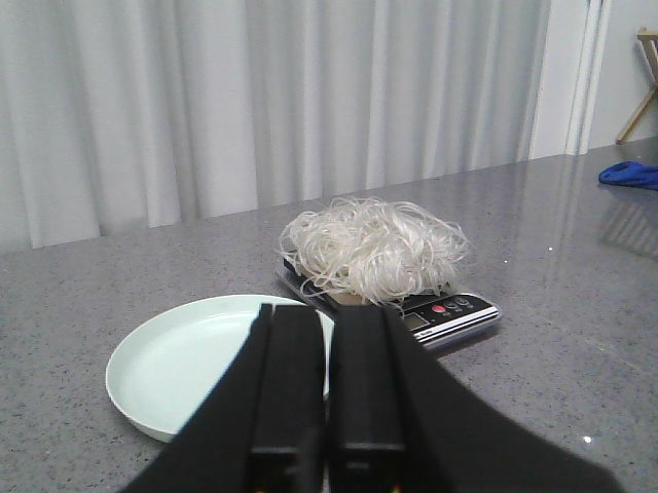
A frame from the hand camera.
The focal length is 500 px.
Question: Need depth of the spot at x=300, y=134 from the camera. I need it in centimeters.
Answer: 82.0

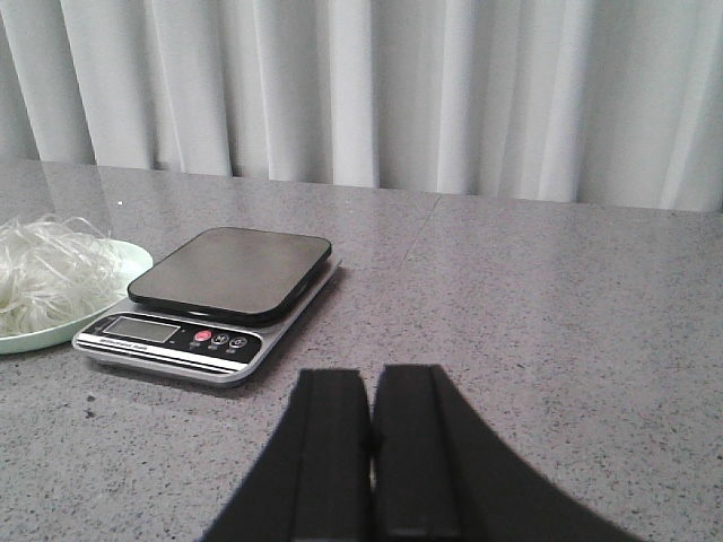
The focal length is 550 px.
Question: Need depth of the spot at x=639, y=287 from the camera. I need it in centimeters.
Answer: 50.4

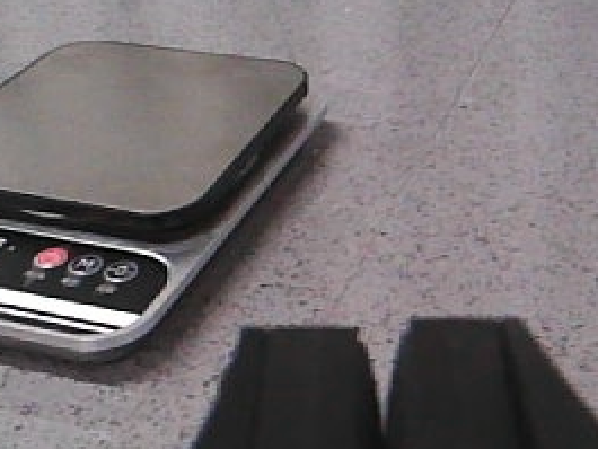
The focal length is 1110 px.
Question: Need depth of the spot at x=100, y=326 from the camera. I need it in centimeters.
Answer: 38.3

